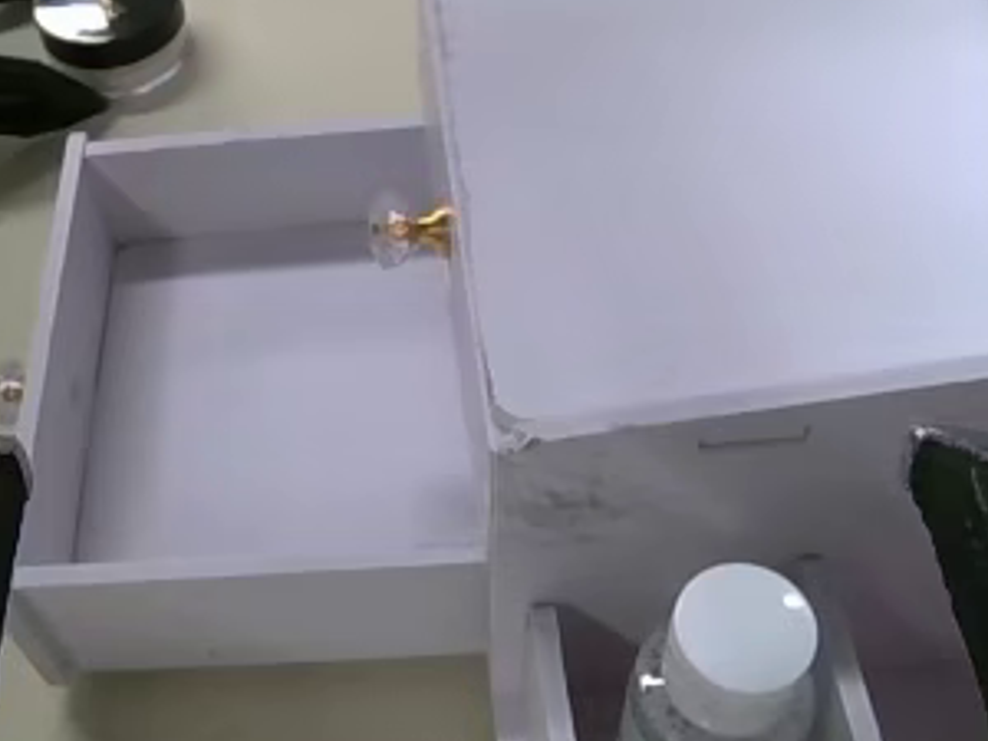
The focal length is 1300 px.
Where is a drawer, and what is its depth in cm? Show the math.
Pixel: (258, 459)
Opposite edges: (235, 137), (254, 664)
Apparent span = √((254 - 235)² + (664 - 137)²) = 527 px
Actual span ≈ 15.0 cm
Depth = focal length × actual span / apparent span = 1300 × 15.0 / 527 = 37.0 cm
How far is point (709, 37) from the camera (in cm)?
28.5
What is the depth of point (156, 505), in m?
0.35
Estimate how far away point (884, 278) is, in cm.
23.7
